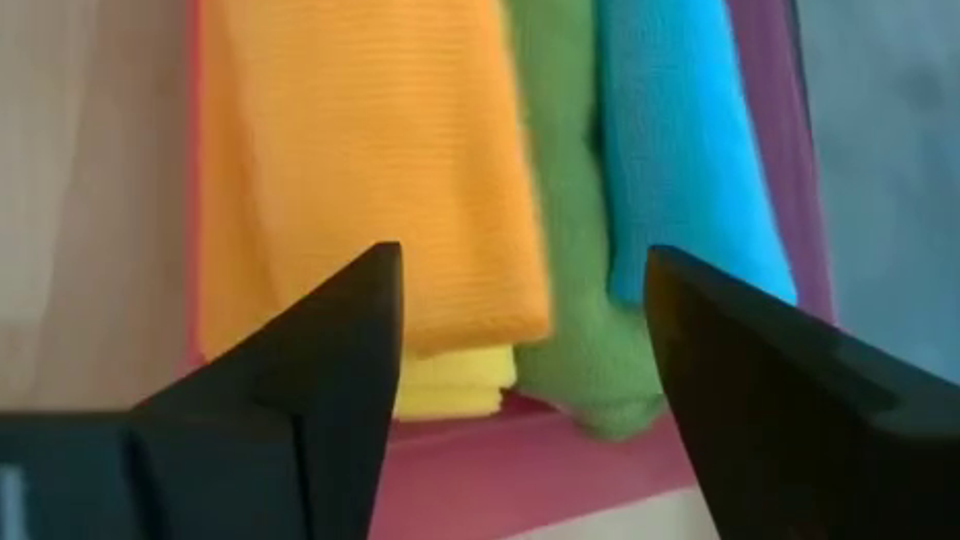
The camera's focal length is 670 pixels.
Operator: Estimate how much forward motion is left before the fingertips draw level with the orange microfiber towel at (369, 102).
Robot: 3.9 cm
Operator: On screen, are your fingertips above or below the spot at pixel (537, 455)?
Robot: above
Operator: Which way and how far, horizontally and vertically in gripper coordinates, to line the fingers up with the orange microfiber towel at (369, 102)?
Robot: 2.7 cm to the left; 2.1 cm up
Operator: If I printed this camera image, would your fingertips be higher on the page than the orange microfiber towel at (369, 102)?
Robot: no
